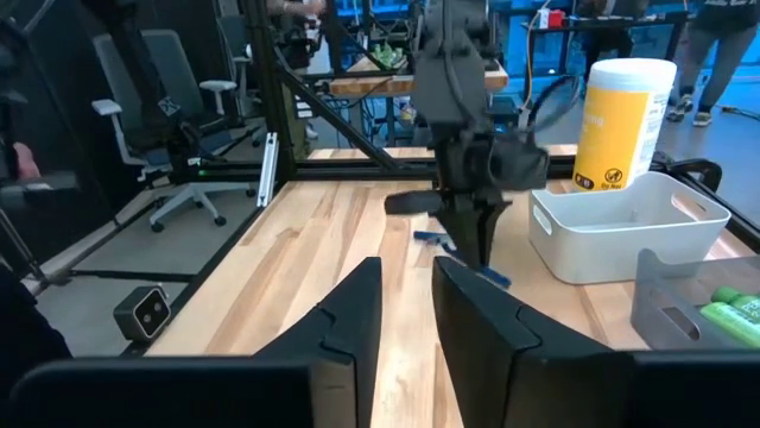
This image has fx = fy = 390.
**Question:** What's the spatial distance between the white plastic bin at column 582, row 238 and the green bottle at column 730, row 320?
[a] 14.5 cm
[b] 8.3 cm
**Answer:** a

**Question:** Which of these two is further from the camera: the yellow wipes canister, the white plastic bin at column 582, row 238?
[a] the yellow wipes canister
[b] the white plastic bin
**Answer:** a

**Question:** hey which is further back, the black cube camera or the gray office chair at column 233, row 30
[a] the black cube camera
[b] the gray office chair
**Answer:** b

